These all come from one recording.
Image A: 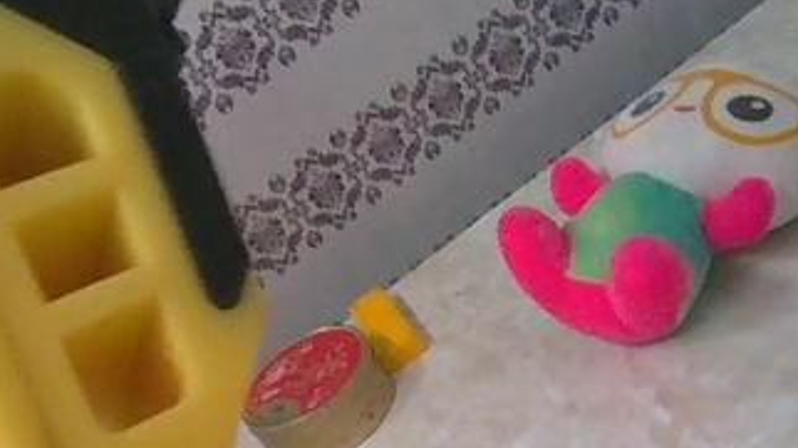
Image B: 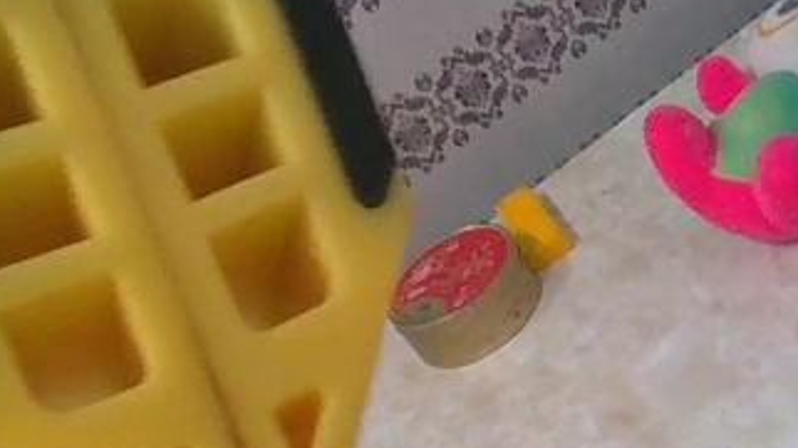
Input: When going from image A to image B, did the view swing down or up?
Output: down
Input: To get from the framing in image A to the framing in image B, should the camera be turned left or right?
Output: left
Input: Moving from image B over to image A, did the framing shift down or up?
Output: up
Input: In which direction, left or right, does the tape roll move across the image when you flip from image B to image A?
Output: left
